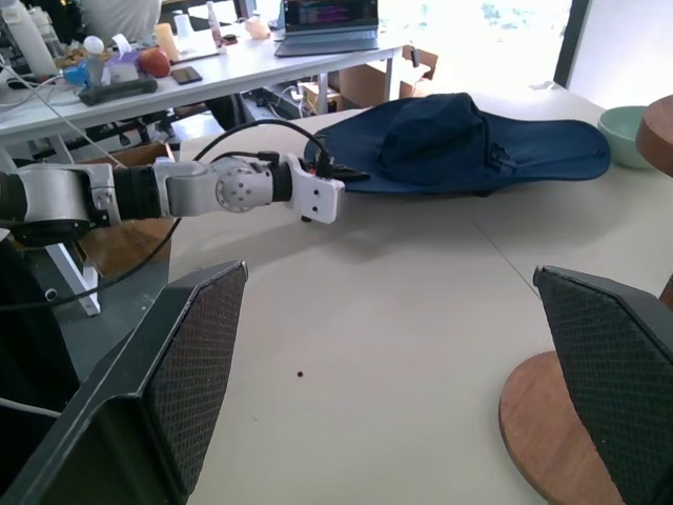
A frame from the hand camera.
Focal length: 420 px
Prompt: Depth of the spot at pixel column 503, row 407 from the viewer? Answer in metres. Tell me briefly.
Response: Roughly 0.327 metres.

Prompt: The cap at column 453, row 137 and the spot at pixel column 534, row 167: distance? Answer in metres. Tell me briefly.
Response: My estimate is 0.108 metres.

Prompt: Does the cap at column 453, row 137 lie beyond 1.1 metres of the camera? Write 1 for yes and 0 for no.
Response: 0

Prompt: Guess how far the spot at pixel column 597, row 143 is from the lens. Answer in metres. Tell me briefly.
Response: Close to 0.527 metres.

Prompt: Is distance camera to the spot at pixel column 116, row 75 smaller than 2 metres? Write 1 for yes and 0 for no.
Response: 1

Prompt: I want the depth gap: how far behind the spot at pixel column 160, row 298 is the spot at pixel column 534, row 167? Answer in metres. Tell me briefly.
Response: The gap is 0.448 metres.

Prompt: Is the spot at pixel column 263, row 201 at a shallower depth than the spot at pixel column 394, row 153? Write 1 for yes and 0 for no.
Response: 1

